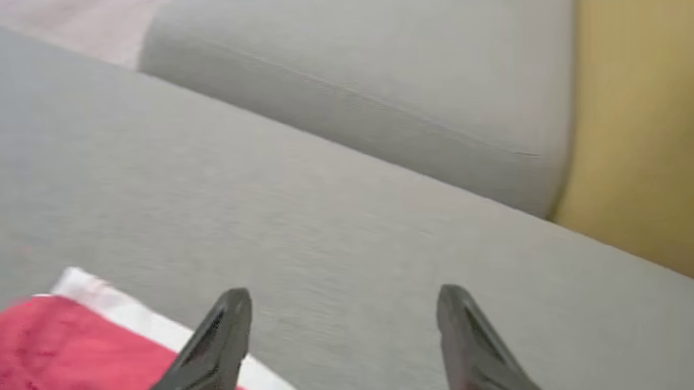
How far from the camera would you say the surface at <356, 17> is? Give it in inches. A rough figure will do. 27 in.
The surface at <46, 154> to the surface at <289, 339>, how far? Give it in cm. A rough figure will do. 24 cm.
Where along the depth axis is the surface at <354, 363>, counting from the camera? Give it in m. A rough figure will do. 0.29 m.
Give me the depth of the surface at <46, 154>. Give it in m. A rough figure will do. 0.36 m.
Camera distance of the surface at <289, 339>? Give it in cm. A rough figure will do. 29 cm.
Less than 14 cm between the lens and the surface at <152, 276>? No.
